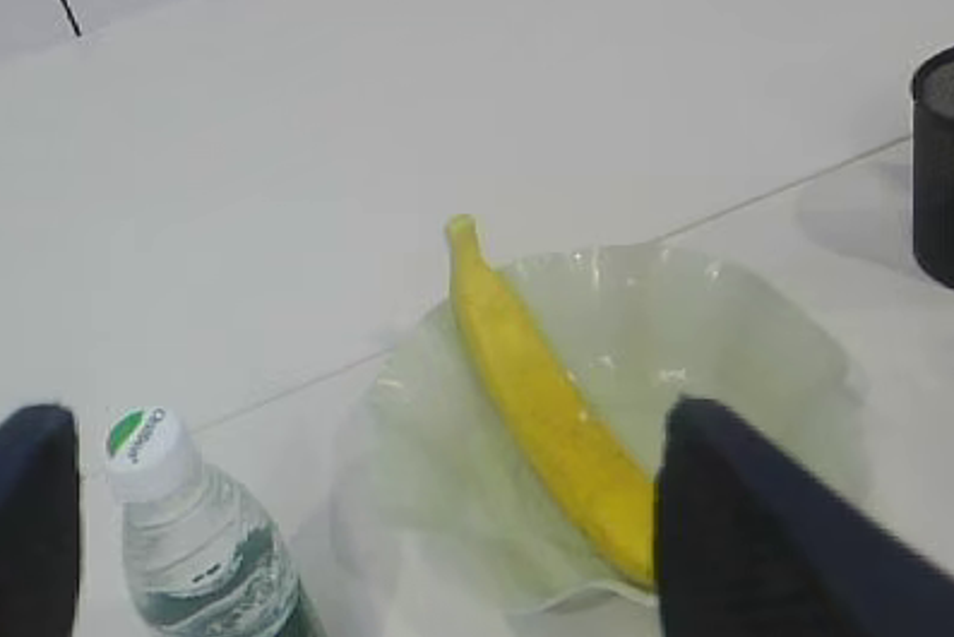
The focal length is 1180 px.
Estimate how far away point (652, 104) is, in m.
0.803
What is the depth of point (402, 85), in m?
0.906
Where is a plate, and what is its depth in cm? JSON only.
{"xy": [753, 332], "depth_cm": 55.7}
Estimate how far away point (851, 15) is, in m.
0.827
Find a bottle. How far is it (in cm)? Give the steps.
Position in the image: (215, 611)
Endpoints: (146, 621), (287, 550)
Apparent size = sqrt((287 - 146)**2 + (621 - 550)**2) = 158 px
Real size ~ 5.7 cm
Distance = focal length * real size / apparent size = 1180 * 5.7 / 158 = 42.6 cm
